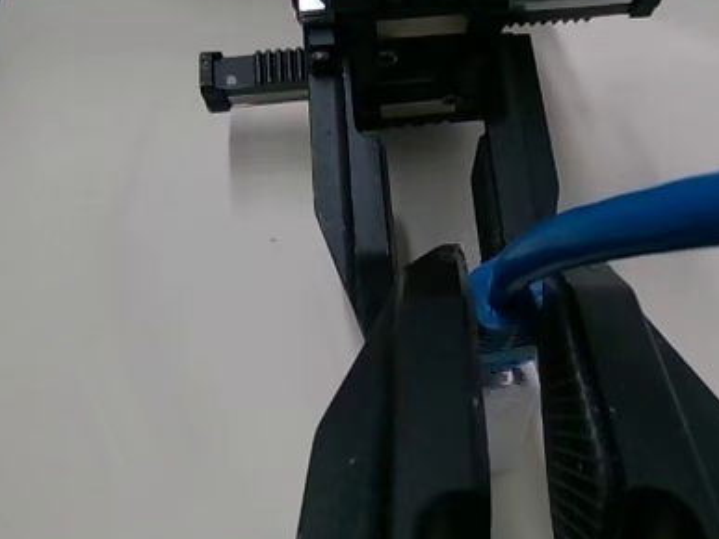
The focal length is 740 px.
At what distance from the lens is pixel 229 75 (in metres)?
0.169

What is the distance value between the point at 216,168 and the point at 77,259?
0.132 ft

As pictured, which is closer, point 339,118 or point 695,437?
point 695,437

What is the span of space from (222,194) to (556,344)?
130 millimetres

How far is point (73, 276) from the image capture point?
18.3cm

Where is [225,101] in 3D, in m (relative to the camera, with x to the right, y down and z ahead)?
(-0.031, -0.040, 0.174)

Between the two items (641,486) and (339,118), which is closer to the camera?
(641,486)

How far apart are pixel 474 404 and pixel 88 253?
0.469 ft

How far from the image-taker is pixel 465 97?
15.3 centimetres

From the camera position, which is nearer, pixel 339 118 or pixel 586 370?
pixel 586 370

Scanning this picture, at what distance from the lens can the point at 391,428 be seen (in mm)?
65

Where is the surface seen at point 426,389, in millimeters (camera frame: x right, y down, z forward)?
(6, 11, 67)

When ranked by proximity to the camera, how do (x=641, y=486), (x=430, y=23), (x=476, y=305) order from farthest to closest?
1. (x=430, y=23)
2. (x=476, y=305)
3. (x=641, y=486)

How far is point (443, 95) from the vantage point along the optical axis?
0.503ft

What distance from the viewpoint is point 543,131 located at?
0.140 metres

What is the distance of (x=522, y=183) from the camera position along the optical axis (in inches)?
5.37

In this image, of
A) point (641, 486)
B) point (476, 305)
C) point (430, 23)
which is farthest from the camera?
point (430, 23)

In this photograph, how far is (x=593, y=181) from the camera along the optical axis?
0.610 ft

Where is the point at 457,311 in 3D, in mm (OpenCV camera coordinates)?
(10, 4, 74)

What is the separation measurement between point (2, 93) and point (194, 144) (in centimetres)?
6.1

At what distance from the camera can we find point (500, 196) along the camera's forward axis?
0.449 ft

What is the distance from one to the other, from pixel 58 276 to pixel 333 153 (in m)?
0.083
